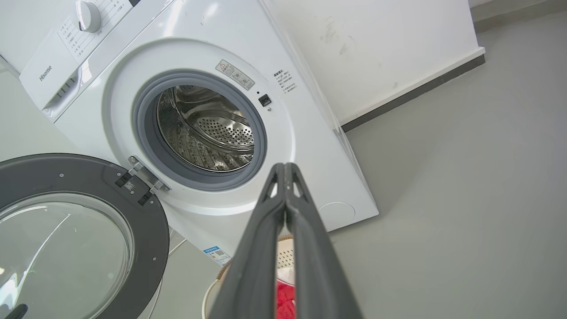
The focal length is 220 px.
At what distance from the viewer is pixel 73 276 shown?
473mm

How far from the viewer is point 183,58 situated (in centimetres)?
45.0

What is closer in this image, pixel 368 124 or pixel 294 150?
pixel 294 150

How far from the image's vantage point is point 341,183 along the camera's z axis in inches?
22.86

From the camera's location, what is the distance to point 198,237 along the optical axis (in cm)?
74.8

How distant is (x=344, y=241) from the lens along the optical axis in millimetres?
675

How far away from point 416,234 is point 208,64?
25.63 inches

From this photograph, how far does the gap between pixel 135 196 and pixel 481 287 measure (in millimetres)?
821

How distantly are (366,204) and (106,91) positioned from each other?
2.339 ft

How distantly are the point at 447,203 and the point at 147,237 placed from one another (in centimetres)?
81.4

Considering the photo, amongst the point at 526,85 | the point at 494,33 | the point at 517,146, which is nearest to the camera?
the point at 517,146

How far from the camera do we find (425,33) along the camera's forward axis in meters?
0.878

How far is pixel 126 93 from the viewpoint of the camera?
0.503m

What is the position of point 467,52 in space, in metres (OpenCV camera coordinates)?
(0.794, -0.448, 0.903)

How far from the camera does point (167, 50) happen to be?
44.1cm

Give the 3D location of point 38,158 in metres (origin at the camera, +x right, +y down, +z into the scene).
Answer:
(-0.528, 0.002, 0.453)

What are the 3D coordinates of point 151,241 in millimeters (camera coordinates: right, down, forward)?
(-355, 228, 591)

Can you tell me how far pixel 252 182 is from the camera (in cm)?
62.0

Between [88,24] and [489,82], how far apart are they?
1.248 metres

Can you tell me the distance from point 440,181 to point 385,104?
20.40 inches

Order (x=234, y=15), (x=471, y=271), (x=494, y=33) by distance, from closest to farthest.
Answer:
(x=234, y=15)
(x=471, y=271)
(x=494, y=33)
